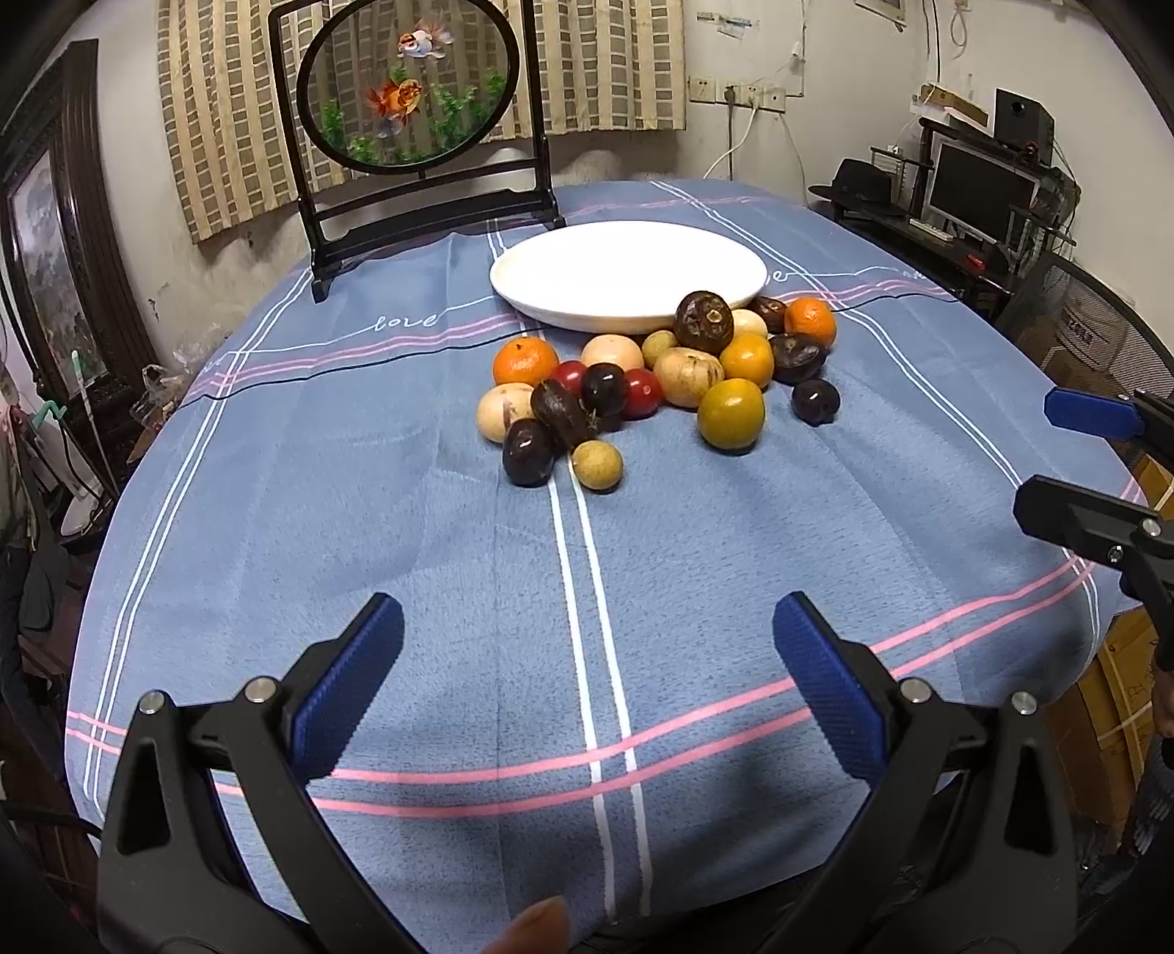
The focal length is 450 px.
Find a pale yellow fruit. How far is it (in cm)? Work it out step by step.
Location: (503, 405)
Edge pixels: (479, 430), (531, 386)
Apparent size = sqrt((531 - 479)^2 + (430 - 386)^2) = 68 px
Physical size: about 4.0 cm
Depth = focal length * physical size / apparent size = 450 * 4.0 / 68 = 26.5 cm
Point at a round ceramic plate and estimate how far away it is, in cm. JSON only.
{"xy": [601, 276], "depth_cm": 42.2}
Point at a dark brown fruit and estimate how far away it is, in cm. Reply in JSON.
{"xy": [703, 326], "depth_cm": 27.8}
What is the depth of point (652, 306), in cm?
37.1
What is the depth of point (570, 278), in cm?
42.3
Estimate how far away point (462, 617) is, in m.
0.185
